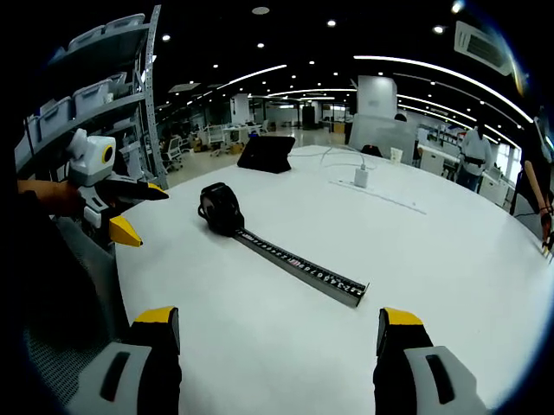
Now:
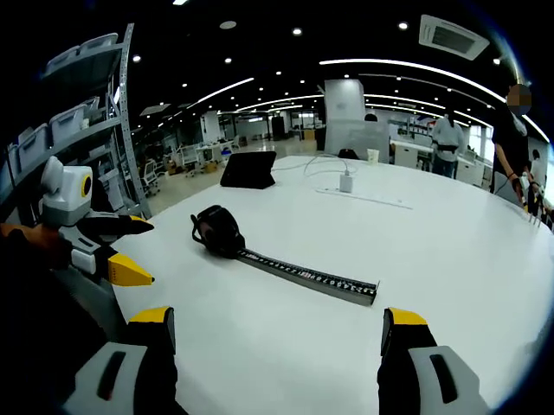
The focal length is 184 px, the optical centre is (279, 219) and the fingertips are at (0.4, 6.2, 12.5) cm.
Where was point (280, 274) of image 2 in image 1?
[271, 258]
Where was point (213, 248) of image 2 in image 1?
[212, 223]
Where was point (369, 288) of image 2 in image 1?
[357, 288]
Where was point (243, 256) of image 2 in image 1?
[240, 235]
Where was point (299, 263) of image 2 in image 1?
[291, 249]
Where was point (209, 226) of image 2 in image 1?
[210, 202]
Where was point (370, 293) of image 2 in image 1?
[356, 294]
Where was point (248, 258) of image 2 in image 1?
[244, 237]
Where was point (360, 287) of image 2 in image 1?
[348, 285]
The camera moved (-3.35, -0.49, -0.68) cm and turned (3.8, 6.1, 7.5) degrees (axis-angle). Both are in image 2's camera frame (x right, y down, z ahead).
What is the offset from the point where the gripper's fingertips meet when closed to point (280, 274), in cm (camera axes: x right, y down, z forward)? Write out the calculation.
In image 1: (271, 258)
Lens distortion: small
Corrected for the turn = (271, 258) rotated by (-3.8, -6.1, -7.5) degrees = (257, 273)
Shift in x = 257 - 280 = -23 px
Pixels from centre = 257 - 279 = -22 px
Depth = (focal length * move right - pixels from centre * move ahead) / shift = (184 * (-3.35) - (-22) * (-0.68)) / (-23) = (-616.4 - 14.96) / (-23) = -631.36 / (-23) = 27.5 cm
Right of the camera ~ 0.3 cm
Down from the camera ~ 8.4 cm
Offset = (right, down, depth) - fingertips = (0.3, 8.4, 27.5) - (0.4, 6.2, 12.5) = (-0.1, 2.2, 15.0) cm
Between the fingers? no
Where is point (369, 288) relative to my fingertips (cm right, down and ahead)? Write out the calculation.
In image 1: (357, 288)
Lens distortion: too large to triangulate
Estimated depth ~ 20.6 cm
Right of the camera ~ 11.7 cm
Down from the camera ~ 8.9 cm
Offset = (right, down, depth) - fingertips = (11.7, 8.9, 20.6) - (0.4, 6.2, 12.5) = (11.3, 2.7, 8.1) cm
Between the fingers? no
